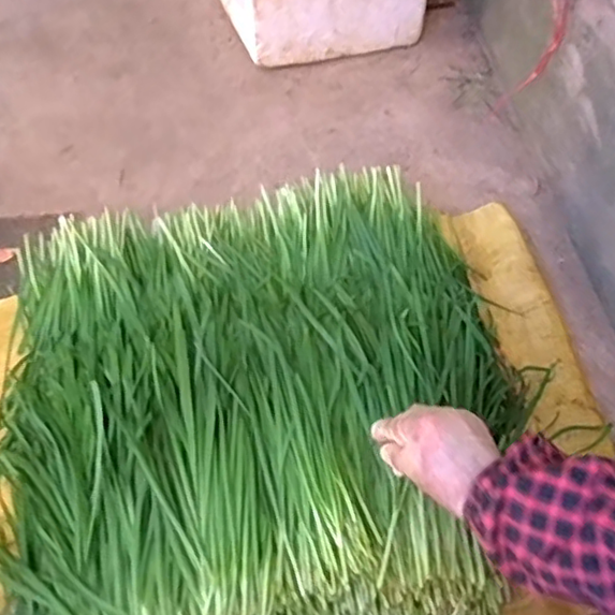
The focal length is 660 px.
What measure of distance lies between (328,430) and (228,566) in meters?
0.16

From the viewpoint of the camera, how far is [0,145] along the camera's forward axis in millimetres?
1177

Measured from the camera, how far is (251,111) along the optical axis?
1.19 metres

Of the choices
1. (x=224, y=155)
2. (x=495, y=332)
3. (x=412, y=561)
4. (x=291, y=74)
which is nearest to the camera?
(x=412, y=561)

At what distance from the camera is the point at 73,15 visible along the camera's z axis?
1.38m

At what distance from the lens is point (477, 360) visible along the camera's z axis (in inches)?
30.94

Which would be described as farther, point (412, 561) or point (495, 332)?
point (495, 332)

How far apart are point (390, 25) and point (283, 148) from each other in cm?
34.5

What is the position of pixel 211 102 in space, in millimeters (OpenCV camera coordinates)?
(-172, -376, 1222)

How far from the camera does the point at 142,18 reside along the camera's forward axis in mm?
1364

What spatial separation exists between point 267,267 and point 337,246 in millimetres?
93

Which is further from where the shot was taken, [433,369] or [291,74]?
[291,74]

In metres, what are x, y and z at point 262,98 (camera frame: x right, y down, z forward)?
(-0.080, -0.383, 1.208)

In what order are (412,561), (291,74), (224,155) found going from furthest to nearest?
(291,74) > (224,155) > (412,561)

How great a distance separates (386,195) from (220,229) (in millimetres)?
222

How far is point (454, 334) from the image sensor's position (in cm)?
78.2

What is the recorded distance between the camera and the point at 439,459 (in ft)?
1.71

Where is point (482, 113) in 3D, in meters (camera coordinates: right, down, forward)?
(0.325, -0.360, 1.184)

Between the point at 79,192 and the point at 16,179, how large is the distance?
113 mm

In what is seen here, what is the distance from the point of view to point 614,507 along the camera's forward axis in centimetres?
41.5

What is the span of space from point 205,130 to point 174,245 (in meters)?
0.41

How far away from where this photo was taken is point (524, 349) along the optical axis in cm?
88.4

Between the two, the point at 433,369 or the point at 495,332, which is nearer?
the point at 433,369
